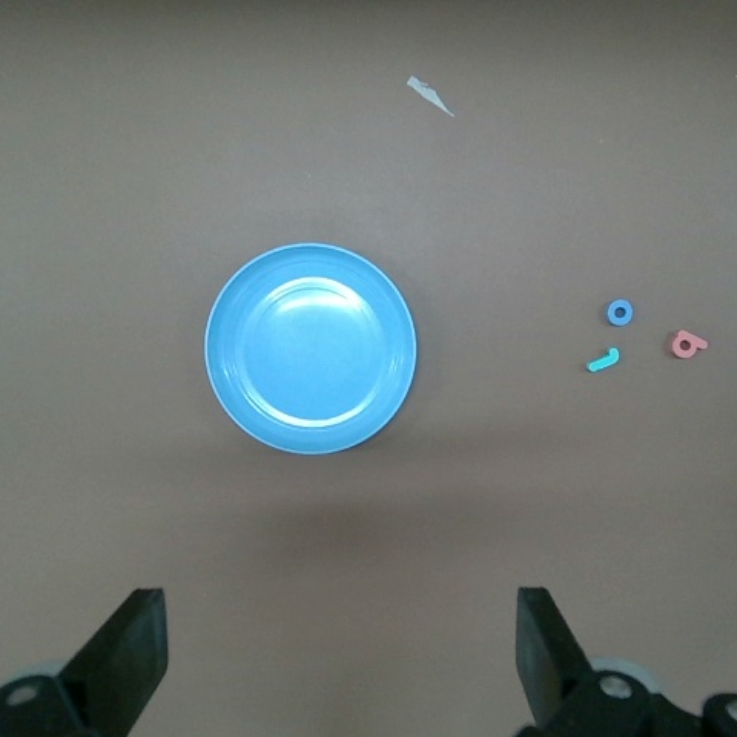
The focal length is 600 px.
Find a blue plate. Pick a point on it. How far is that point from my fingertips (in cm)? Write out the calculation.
Where the fingertips would meet: at (343, 600), depth ≈ 16.4 cm
Blue plate: at (309, 333), depth ≈ 57.5 cm
Forward = object depth - fingertip depth = 57.5 - 16.4 = 41.1 cm
Right of the fingertips ≈ -5.9 cm
Down from the fingertips ≈ -10.2 cm
Distance = sqrt(forward^2 + right^2 + down^2) = sqrt(41.1^2 + (-5.9)^2 + (-10.2)^2) = 42.8 cm
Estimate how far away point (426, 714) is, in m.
0.62
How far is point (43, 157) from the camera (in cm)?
55.8
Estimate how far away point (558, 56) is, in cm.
55.9
